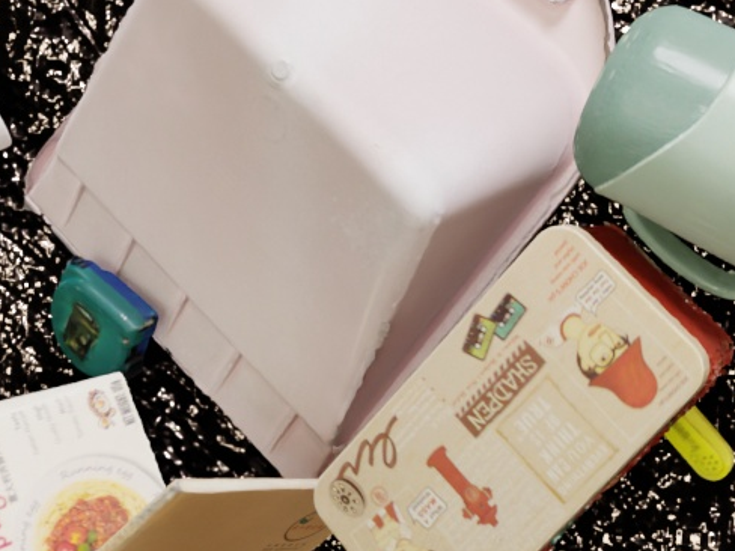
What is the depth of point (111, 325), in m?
0.671
